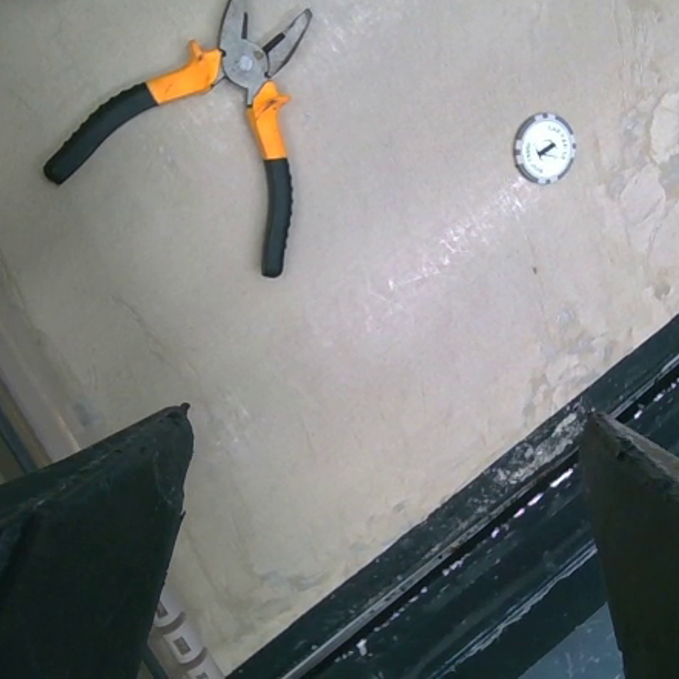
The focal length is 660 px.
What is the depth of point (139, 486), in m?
0.12
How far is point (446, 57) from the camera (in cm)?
35.5
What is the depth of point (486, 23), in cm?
35.8
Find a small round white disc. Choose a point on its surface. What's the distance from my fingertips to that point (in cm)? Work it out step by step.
Where the fingertips would meet: pixel (386, 424), depth ~ 14.8 cm
Small round white disc: pixel (547, 146), depth ~ 38.4 cm
Ahead = object depth - fingertip depth = 38.4 - 14.8 = 23.6 cm
Right of the fingertips ~ 8.1 cm
Down from the fingertips ~ -12.3 cm
Total distance = sqrt(ahead**2 + right**2 + down**2) = sqrt(23.6**2 + 8.1**2 + (-12.3)**2) = 27.8 cm
